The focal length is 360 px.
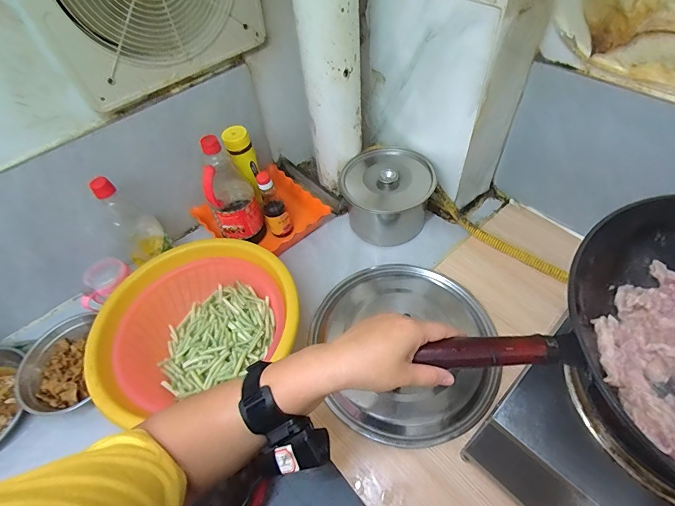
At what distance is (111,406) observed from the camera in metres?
0.551

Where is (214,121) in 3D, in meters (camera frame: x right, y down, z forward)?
(-0.282, -0.302, 0.825)

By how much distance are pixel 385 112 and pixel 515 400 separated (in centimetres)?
63.1

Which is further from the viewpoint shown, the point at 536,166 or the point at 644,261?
the point at 536,166

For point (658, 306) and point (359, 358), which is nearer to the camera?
point (359, 358)

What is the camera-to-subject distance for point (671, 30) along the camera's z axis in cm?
49.9

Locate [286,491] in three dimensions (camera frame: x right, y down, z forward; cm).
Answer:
(-18.2, 84.4, 128.4)

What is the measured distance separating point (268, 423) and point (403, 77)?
673 millimetres

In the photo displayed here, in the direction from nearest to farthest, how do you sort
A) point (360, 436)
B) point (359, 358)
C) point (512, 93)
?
point (359, 358) < point (360, 436) < point (512, 93)

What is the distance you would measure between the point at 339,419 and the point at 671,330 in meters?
0.468

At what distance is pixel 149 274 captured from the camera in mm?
684

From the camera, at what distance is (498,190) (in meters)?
0.875

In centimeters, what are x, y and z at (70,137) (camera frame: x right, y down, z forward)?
(-47.0, -20.4, 63.2)

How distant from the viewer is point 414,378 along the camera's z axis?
343 millimetres

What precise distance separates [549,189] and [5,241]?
1.098 m

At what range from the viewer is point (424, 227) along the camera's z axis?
858 mm

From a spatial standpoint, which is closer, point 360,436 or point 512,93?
point 360,436

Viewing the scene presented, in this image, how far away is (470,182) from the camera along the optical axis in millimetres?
803

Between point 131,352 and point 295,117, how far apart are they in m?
0.663

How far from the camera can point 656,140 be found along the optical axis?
594 millimetres

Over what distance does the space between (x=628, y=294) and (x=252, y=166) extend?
681 mm

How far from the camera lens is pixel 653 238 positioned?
468 mm

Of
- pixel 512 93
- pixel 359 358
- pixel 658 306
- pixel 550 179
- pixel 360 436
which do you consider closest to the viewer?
pixel 359 358
